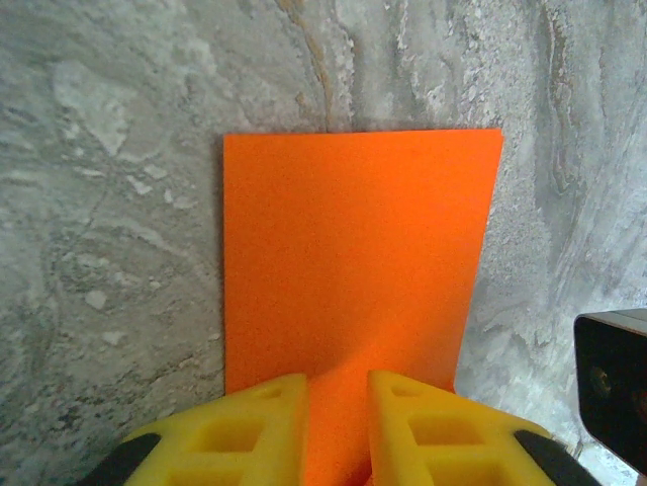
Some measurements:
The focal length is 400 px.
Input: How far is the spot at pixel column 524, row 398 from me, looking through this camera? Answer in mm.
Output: roughly 252mm
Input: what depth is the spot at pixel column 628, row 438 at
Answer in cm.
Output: roughly 11.9cm
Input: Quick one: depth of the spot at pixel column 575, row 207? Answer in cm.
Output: roughly 20.7cm
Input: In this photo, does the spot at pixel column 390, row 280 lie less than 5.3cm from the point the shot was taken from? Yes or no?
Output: no
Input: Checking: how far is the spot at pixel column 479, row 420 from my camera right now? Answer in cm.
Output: roughly 6.6cm
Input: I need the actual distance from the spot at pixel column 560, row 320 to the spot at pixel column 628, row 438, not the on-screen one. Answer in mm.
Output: roughly 154mm
